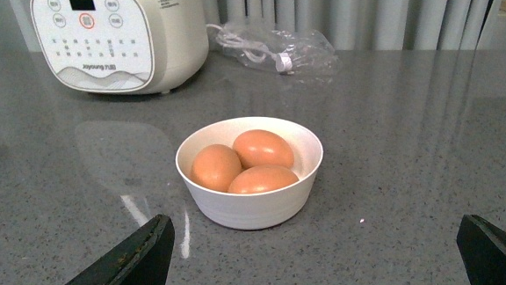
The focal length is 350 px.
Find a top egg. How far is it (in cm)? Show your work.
Pixel: (257, 148)
Edges: (234, 149), (291, 149)
Span in the image = 291 − 234 = 57 px
Real span ≈ 5.0 cm
Distance from the camera = focal length × real span ÷ span in the image = 350 × 5.0 ÷ 57 = 30.7 cm
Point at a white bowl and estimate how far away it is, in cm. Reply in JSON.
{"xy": [257, 211], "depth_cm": 24.9}
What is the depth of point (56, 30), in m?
0.424
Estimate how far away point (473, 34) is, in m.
0.697
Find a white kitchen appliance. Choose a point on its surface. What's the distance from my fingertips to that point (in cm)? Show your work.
Where the fingertips would meet: at (308, 224), depth ≈ 10.0 cm
White kitchen appliance: at (117, 10), depth ≈ 40.8 cm
Forward = object depth − fingertip depth = 40.8 − 10.0 = 30.8 cm
Right of the fingertips ≈ -20.1 cm
Down from the fingertips ≈ -18.2 cm
Distance = √(forward² + right² + down²) = √(30.8² + (-20.1)² + (-18.2)²) = 41.0 cm
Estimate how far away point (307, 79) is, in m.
0.559
